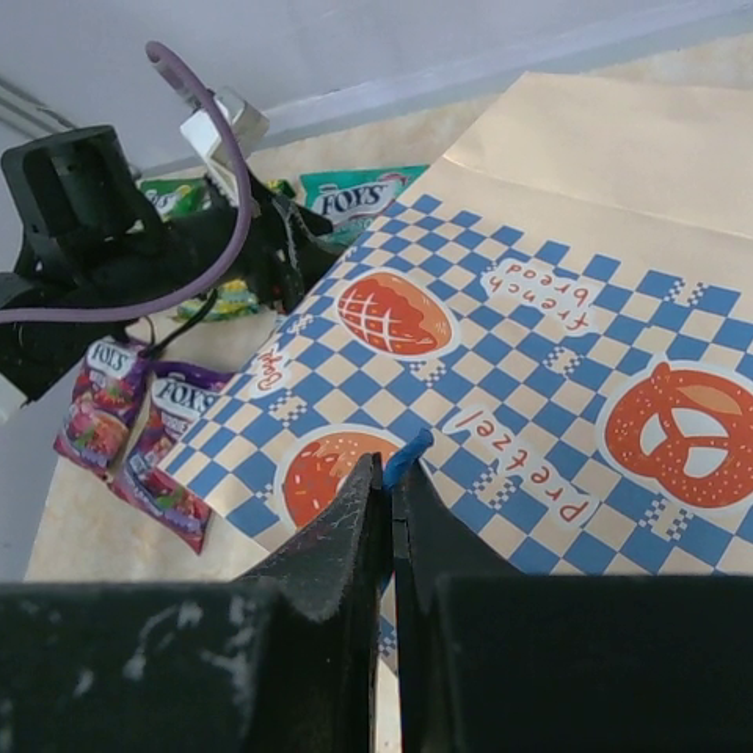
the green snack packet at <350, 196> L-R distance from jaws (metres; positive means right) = -0.046
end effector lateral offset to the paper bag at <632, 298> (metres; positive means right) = 0.086
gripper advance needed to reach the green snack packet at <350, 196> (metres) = 0.403
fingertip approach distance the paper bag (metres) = 0.087
